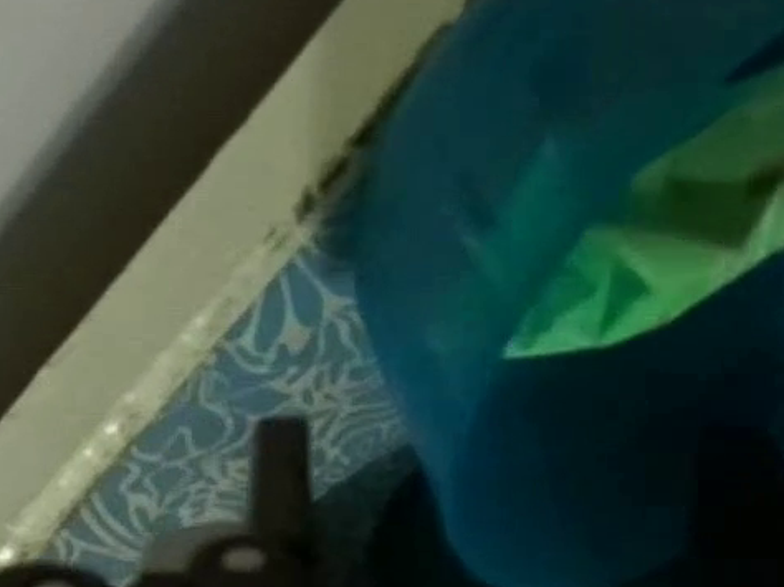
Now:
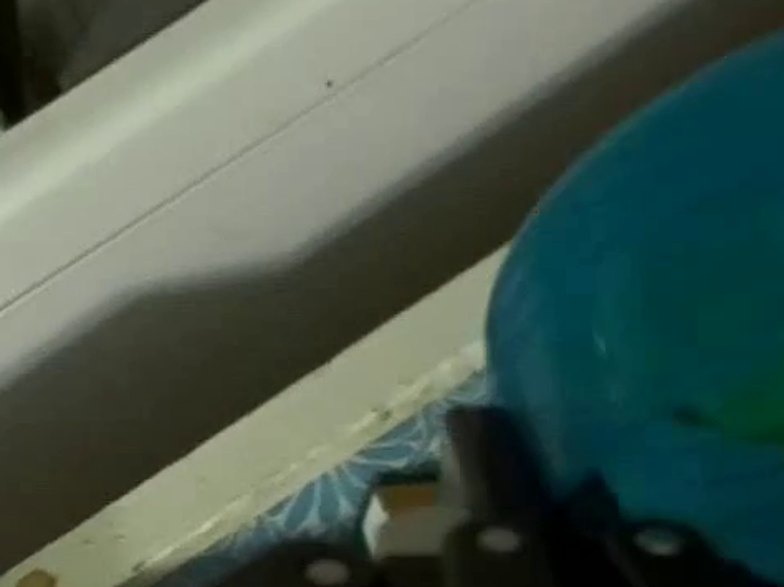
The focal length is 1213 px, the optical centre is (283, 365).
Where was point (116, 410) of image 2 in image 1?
out of view
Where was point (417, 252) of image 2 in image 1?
[38, 303]
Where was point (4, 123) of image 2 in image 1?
out of view
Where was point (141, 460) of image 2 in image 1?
out of view
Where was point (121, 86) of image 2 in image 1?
out of view
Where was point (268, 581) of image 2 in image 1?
on the gripper
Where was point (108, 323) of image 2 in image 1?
out of view
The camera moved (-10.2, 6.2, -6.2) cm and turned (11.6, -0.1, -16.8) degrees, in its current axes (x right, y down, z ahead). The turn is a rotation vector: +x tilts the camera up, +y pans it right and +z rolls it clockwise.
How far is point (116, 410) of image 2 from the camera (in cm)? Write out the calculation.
Match in image 1: out of view, so can't triangulate
Depth by eye ≈ 36.5 cm
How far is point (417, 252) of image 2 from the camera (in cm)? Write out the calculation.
Match in image 1: (38, 303)
Lens distortion: small
Without the rotation = (38, 303) rotated by (-11.6, 0.1, 16.8) degrees = (32, 478)
Disparity in x = 32 - 417 = -385 px
Pixels from centre = 32 - 283 = -251 px
Depth = (focal length · move right - pixels from centre · move ahead) / disparity = (1213 · (-10.2) - (-251) · (-6.2)) / (-385) = (-12372.6 - 1556.2) / (-385) = -13928.8 / (-385) = 36.2 cm
